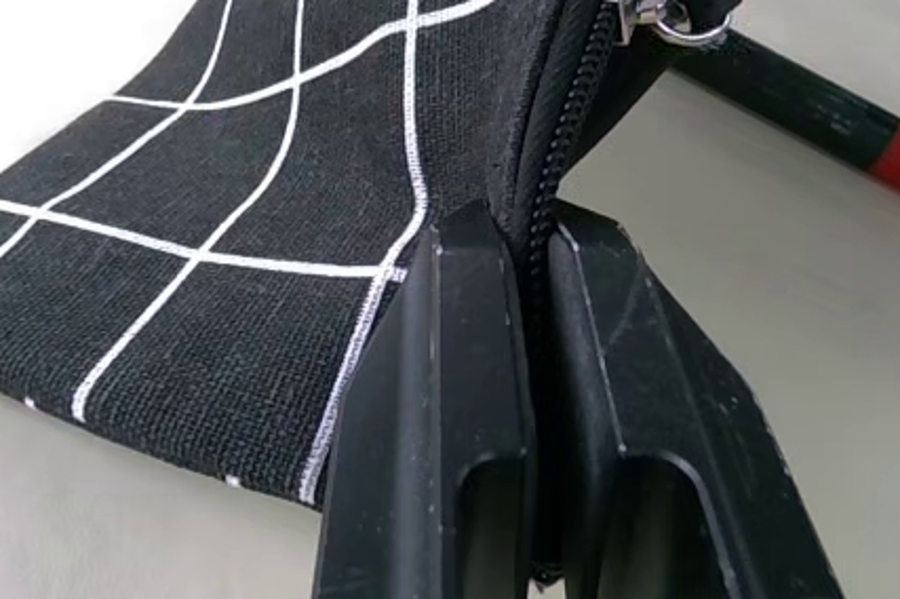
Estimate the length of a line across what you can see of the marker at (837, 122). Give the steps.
True size ~ 1.9 cm
Edge pixels: (822, 151), (853, 93)
Apparent size = sqrt((853 - 822)**2 + (151 - 93)**2) = 66 px
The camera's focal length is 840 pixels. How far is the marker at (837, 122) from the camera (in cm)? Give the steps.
Distance from the camera = focal length * true size / apparent size = 840 * 1.9 / 66 = 24.2 cm
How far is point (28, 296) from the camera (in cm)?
13.8
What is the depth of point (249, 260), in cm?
13.1
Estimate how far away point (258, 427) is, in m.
0.110
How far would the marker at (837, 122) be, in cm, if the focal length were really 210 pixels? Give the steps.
Distance from the camera = focal length * true size / apparent size = 210 * 1.9 / 66 = 6.0 cm
